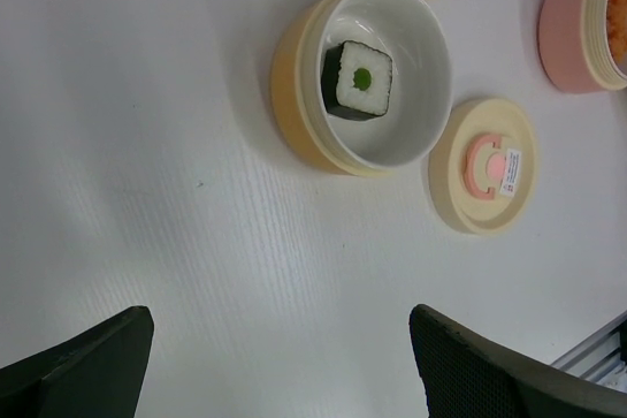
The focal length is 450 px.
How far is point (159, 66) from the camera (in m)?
0.26
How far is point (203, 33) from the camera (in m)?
0.27
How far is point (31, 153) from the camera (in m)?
0.24
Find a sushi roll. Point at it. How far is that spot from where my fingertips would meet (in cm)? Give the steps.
Where the fingertips would meet: pixel (276, 317), depth ≈ 14.9 cm
Sushi roll: pixel (356, 71), depth ≈ 28.1 cm
Ahead = object depth − fingertip depth = 28.1 − 14.9 = 13.2 cm
Right of the fingertips ≈ 5.1 cm
Down from the fingertips ≈ -13.7 cm
Total distance = √(ahead² + right² + down²) = √(13.2² + 5.1² + (-13.7)²) = 19.7 cm
